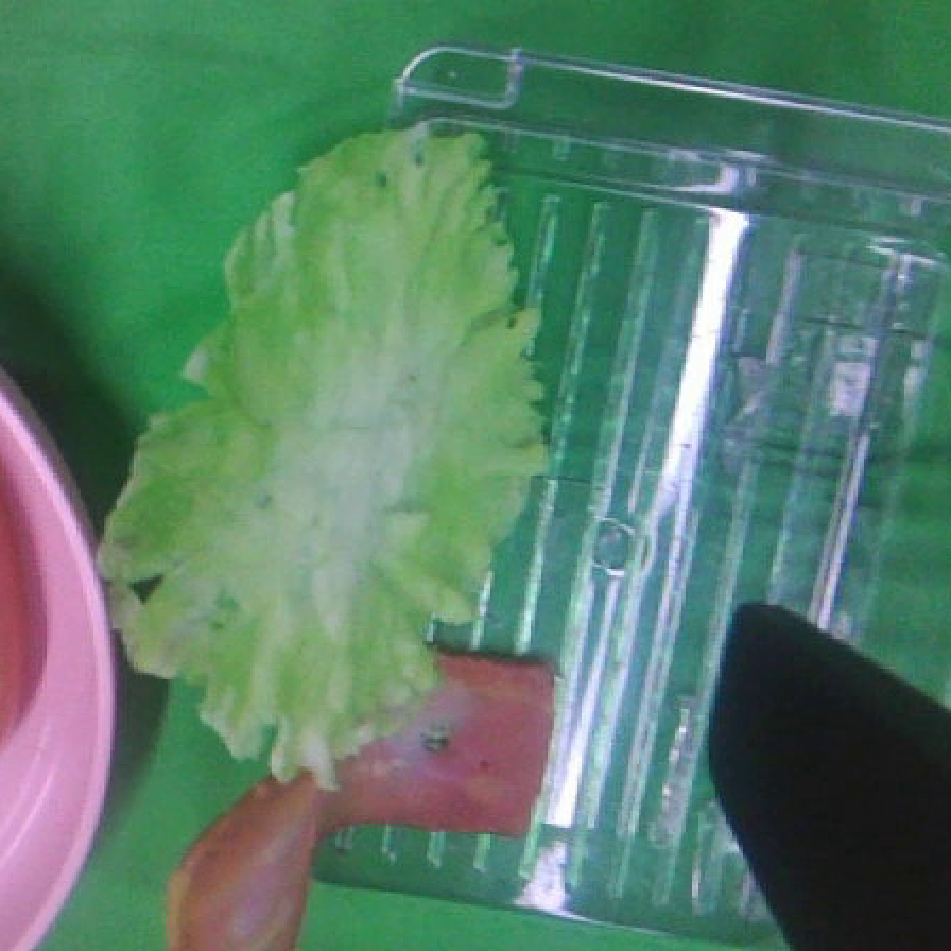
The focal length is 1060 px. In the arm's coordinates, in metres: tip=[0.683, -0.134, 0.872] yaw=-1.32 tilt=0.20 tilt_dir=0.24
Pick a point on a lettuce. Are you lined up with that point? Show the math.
Lettuce: at (321, 506)
Spot straight below the gripper: (311, 534)
Offset right in the picture ~ 0.002 m
Offset up in the picture ~ 0.004 m
Picture right, in the arm's axes = (cos(yaw), sin(yaw)) = (cos(-1.32), sin(-1.32)) = (0.248, -0.969)
Picture up, in the arm's axes = (-sin(yaw), cos(yaw)) = (0.969, 0.248)
Move = offset right * picture right + offset up * picture up = 0.002 * (0.248, -0.969) + 0.004 * (0.969, 0.248) = (0.004, -0.001) m
Target = tip + move = (0.683, -0.134) + (0.004, -0.001) = (0.687, -0.135) m
Distance to move = sqrt(0.004**2 + (-0.001)**2) = 0.004 m
Lined up (within 0.02 m)? 0.004 < 0.02, so yes
